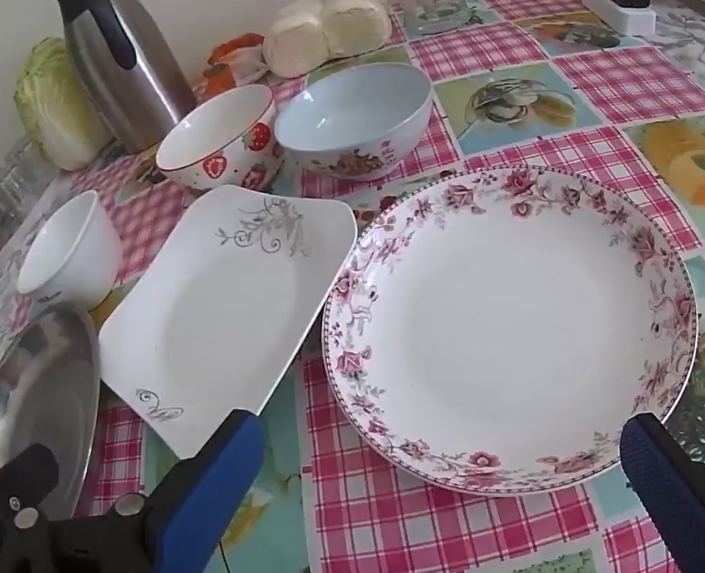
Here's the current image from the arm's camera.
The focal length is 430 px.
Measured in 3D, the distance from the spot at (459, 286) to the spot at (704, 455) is 15.4 cm.
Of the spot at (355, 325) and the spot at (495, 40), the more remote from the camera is the spot at (495, 40).
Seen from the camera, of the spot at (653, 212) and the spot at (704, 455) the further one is the spot at (653, 212).
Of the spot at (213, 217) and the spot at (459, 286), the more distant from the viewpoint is the spot at (213, 217).
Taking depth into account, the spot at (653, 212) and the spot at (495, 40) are 24.3 cm apart.
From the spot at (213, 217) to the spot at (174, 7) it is 53.0 cm.
